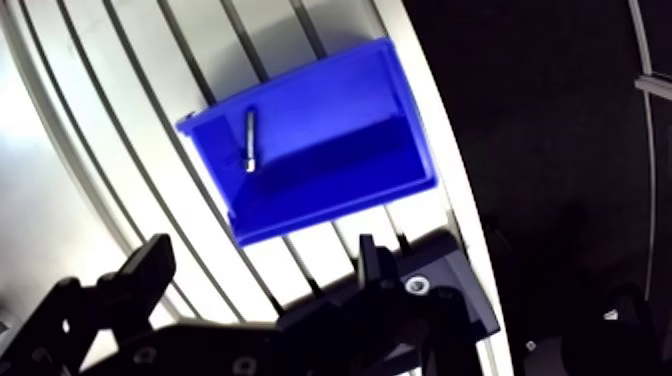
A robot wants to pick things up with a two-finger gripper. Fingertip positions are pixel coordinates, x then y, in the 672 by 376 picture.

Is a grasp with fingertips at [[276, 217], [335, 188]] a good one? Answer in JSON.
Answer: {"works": false, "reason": "too_narrow"}

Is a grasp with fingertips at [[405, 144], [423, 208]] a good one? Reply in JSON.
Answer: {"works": false, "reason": "off_balance"}

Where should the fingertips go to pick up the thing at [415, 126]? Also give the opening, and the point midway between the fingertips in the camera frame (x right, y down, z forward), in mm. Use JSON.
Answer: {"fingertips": [[321, 162], [349, 223]], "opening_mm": 54, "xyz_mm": [3, -3, 290]}

